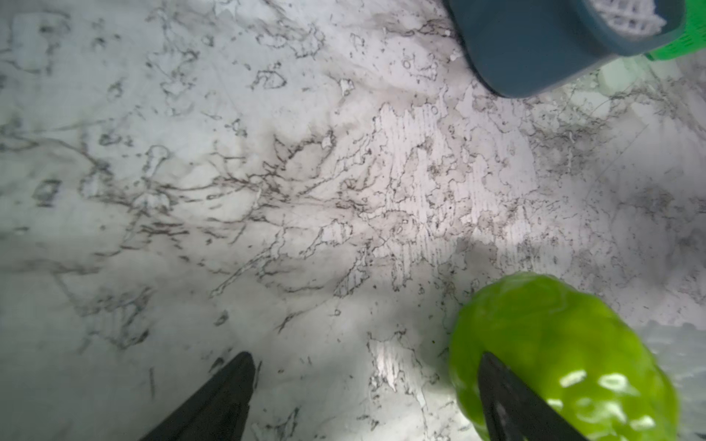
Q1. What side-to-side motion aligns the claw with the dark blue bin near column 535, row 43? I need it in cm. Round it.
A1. Just about 9 centimeters right.

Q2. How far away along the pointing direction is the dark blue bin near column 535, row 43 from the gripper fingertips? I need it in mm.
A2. 98 millimeters more.

